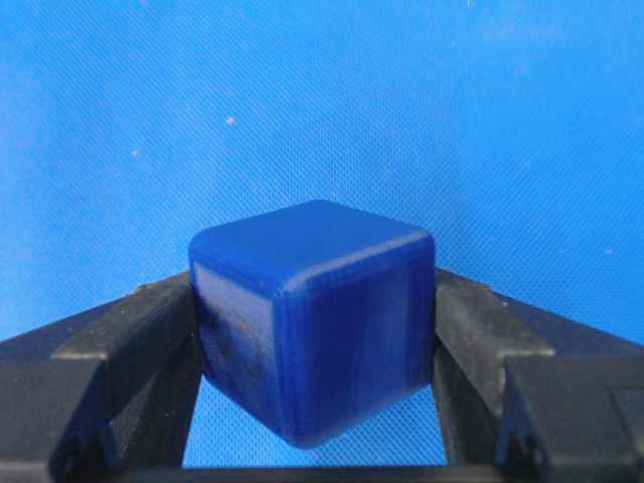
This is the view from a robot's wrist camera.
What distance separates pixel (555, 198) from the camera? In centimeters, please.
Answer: 20.8cm
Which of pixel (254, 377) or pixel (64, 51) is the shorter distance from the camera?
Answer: pixel (254, 377)
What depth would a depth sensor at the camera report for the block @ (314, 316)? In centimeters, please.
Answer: 11.4cm
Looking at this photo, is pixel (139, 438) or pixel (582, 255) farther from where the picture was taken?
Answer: pixel (582, 255)
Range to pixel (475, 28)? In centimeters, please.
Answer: 22.0cm
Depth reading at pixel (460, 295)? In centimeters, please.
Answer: 12.3cm
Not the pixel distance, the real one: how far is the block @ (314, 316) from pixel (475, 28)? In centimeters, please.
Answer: 14.7cm
